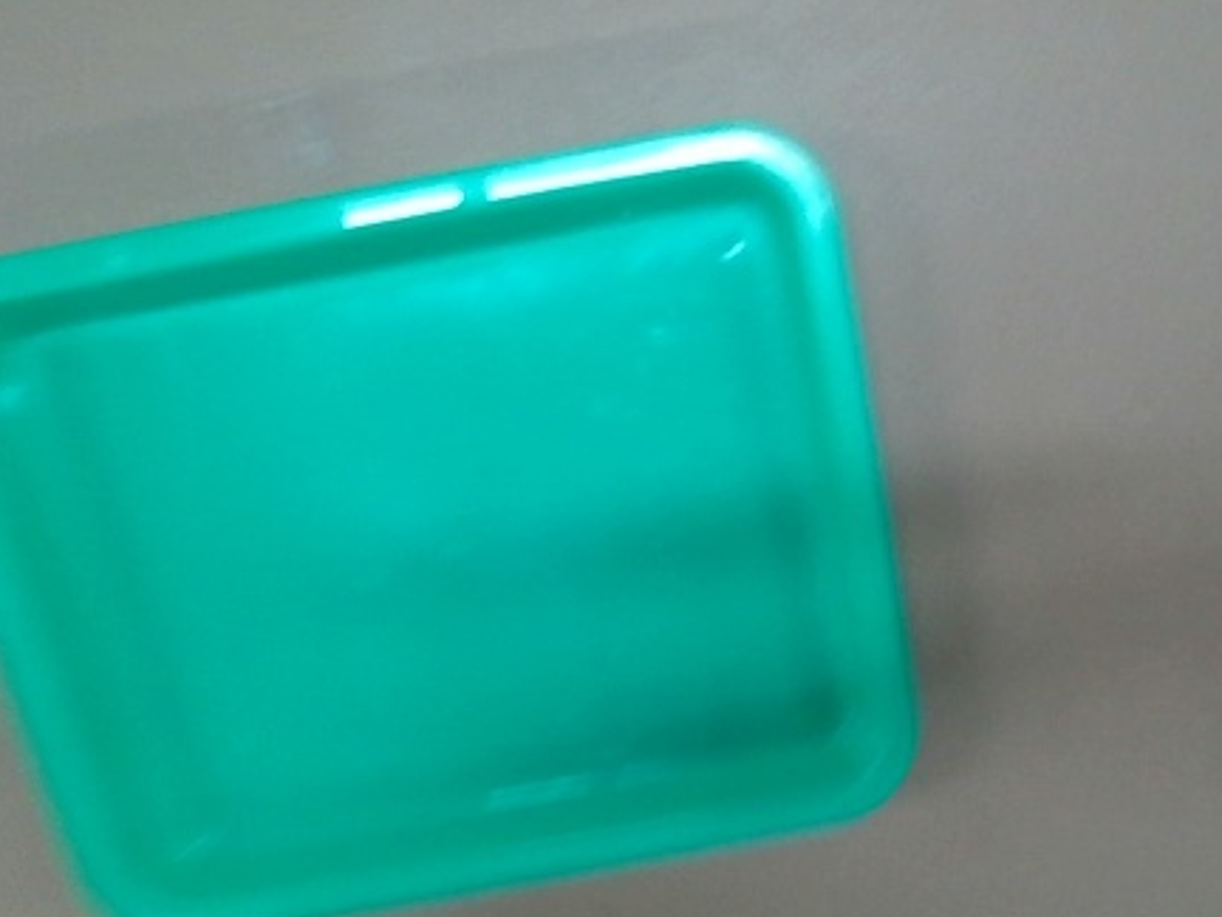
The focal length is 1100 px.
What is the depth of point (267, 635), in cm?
44.0
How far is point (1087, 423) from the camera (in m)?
0.440
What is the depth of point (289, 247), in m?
0.386
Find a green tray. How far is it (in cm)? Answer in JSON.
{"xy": [422, 530], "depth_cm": 43.2}
